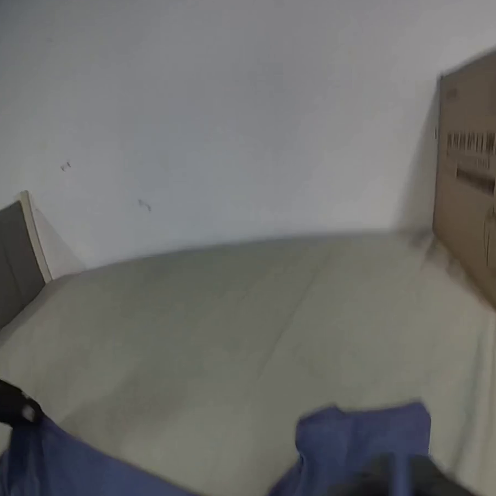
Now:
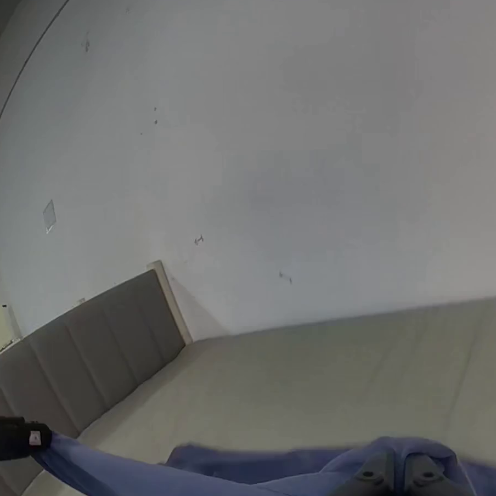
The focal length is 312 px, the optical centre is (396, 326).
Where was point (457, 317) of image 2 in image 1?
[310, 248]
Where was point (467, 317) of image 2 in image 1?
[319, 248]
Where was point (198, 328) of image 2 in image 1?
[58, 264]
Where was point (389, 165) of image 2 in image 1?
[262, 92]
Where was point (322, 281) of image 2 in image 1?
[180, 209]
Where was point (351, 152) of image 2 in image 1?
[227, 76]
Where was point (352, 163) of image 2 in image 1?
[226, 87]
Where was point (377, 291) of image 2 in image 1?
[233, 221]
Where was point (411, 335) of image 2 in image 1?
[260, 262]
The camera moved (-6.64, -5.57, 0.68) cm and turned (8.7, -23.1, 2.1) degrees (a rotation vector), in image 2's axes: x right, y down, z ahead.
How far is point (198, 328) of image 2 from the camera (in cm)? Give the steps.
In image 1: (58, 264)
Lens distortion: too large to triangulate
Depth by eye ≈ 117.8 cm
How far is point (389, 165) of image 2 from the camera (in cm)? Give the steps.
In image 1: (262, 92)
Lens distortion: too large to triangulate
Depth by eye ≈ 82.9 cm
